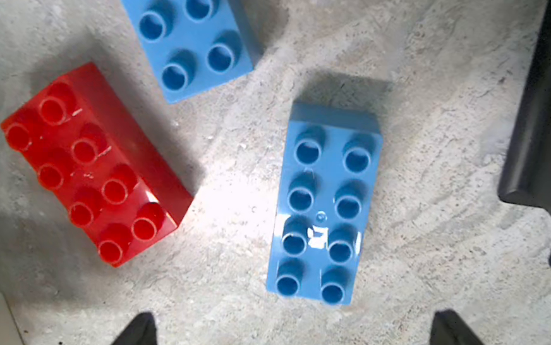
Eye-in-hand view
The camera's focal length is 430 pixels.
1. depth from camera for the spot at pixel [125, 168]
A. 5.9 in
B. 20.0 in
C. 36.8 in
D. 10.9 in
A
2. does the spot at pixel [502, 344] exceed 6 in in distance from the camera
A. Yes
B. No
A
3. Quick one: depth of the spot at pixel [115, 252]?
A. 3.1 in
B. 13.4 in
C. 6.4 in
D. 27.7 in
C
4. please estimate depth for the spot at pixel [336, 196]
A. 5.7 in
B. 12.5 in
A
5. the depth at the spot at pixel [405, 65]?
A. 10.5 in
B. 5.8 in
B
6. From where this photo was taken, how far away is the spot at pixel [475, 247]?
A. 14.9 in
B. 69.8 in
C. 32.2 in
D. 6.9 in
D
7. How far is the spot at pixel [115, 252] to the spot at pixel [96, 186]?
0.9 in
